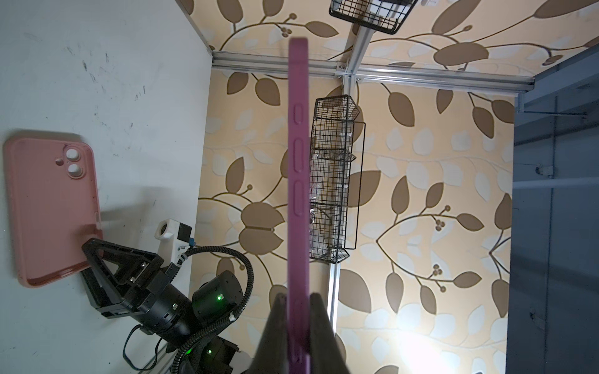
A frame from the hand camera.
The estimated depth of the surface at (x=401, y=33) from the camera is 49.9 cm.
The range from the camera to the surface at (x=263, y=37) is 55.4 cm.
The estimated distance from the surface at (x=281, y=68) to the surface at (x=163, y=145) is 40.6 cm.
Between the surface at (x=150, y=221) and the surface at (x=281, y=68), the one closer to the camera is the surface at (x=150, y=221).
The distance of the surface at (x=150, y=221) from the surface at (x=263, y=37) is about 50.0 cm.
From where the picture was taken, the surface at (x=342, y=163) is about 60.7 cm away.
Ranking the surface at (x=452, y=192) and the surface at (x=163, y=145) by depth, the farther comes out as the surface at (x=452, y=192).
